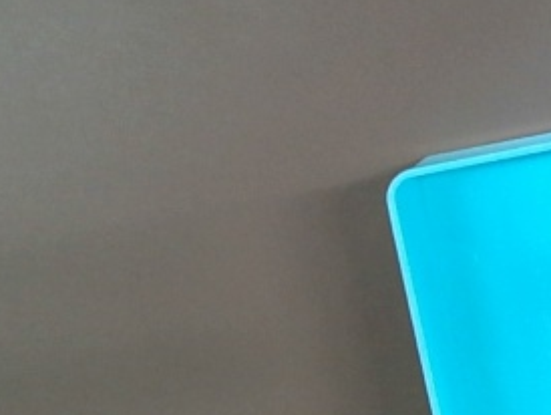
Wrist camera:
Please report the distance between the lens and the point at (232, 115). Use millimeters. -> The depth is 500 millimeters.
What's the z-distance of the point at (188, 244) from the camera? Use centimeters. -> Close to 52.4 centimeters.
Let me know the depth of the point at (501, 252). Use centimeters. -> The depth is 48.2 centimeters.
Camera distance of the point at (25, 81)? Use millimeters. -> It's roughly 524 millimeters from the lens.
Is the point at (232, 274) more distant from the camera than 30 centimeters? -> yes
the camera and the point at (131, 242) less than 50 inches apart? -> yes
